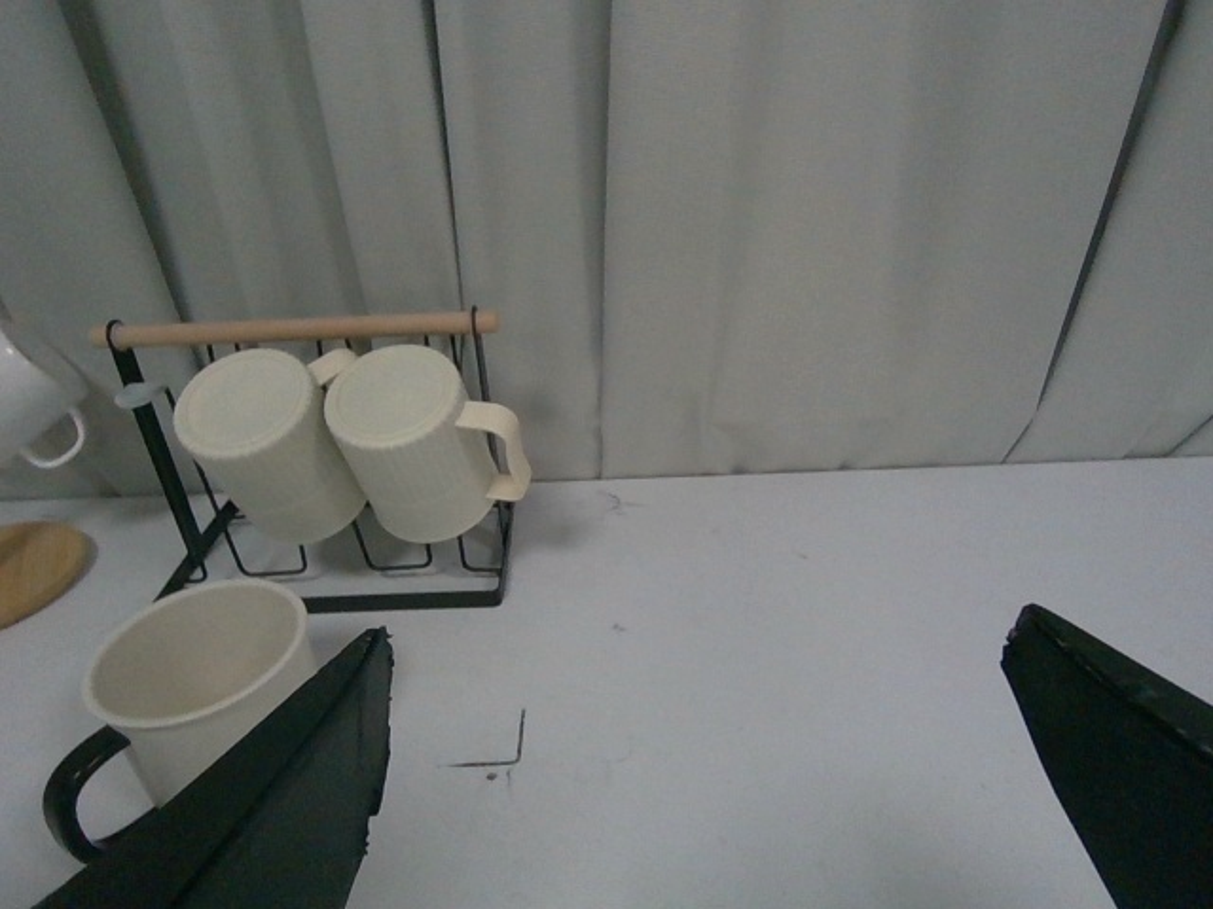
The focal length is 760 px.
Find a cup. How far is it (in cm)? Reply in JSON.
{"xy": [251, 411], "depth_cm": 39.7}
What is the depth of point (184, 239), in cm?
49.4
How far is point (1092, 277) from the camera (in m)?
0.52
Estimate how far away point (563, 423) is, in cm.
58.7
